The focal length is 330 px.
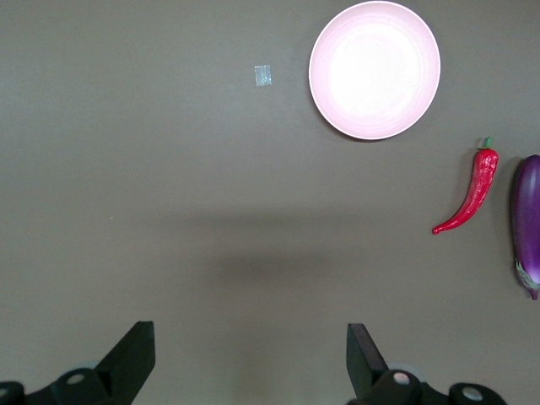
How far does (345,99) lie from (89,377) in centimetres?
48.9

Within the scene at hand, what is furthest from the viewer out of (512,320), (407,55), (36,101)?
(512,320)

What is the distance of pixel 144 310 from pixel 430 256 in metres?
0.518

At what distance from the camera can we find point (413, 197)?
54.5cm

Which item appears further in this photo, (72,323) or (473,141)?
(72,323)

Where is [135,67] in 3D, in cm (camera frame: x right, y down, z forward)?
(-21.6, -21.7, 51.0)

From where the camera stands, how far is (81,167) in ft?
1.778

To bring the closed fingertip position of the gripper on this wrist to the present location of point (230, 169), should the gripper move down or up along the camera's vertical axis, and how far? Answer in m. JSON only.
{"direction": "up", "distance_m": 0.123}

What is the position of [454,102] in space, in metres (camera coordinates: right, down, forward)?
(0.288, -0.164, 0.514)

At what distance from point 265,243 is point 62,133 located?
1.250 ft

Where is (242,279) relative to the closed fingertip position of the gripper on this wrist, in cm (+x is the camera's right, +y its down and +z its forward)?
(-4.3, 6.7, 41.2)

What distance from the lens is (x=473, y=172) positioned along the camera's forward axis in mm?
527

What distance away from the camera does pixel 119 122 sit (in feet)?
1.728

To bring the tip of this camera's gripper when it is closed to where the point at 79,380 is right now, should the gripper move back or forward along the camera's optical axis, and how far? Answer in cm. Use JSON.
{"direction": "back", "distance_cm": 6.2}

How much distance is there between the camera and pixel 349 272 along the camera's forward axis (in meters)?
0.572

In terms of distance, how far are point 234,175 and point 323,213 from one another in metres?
0.162

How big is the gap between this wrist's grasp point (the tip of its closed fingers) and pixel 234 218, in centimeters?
39.7

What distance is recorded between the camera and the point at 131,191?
21.59 inches

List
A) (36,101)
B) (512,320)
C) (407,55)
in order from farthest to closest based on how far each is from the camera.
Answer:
(512,320) → (36,101) → (407,55)

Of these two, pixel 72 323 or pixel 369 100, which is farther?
pixel 72 323

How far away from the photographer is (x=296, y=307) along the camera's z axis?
23.08 inches

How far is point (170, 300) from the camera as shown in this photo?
587 millimetres

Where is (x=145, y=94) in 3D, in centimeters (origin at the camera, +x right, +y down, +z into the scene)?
(-20.2, -17.7, 51.8)

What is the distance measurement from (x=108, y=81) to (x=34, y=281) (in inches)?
14.96

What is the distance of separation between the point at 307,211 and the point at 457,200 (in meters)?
0.253

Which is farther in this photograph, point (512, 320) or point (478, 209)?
point (512, 320)

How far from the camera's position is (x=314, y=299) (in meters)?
0.582
